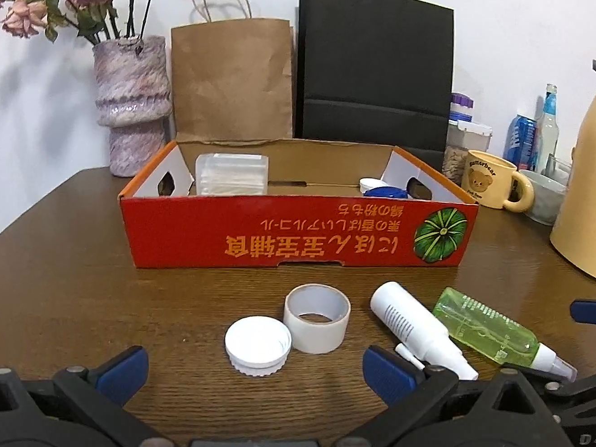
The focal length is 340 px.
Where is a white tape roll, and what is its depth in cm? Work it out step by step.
Location: (311, 299)
Edge pixels: (284, 312), (347, 326)
Apparent span = √((347 - 284)² + (326 - 312)²) = 65 px
Physical span ≈ 4.2 cm
Depth = focal length · physical span / apparent span = 340 · 4.2 / 65 = 22.0 cm
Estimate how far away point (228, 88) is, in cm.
50.2
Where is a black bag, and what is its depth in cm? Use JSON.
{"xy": [374, 72], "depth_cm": 44.2}
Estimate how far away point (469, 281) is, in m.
0.285
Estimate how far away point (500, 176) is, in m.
0.429
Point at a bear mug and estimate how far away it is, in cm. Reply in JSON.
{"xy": [489, 176], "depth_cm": 43.9}
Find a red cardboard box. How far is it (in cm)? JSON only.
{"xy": [314, 215], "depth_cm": 27.2}
